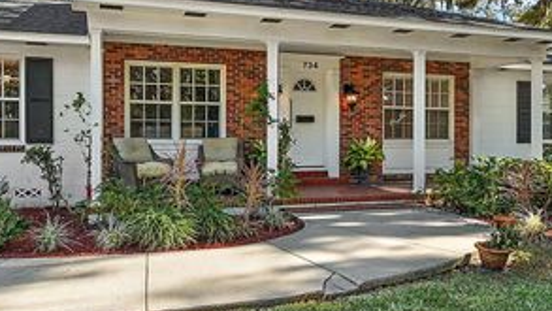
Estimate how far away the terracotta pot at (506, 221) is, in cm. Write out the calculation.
Opposite edges: (491, 221), (517, 219)
True size: about 26.2 cm
Apparent size = sqrt((517 - 491)^2 + (221 - 219)^2) = 26 px
Focal length: about 500 px
Distance from the camera = focal length * true size / apparent size = 500 * 26.2 / 26 = 503.8 cm
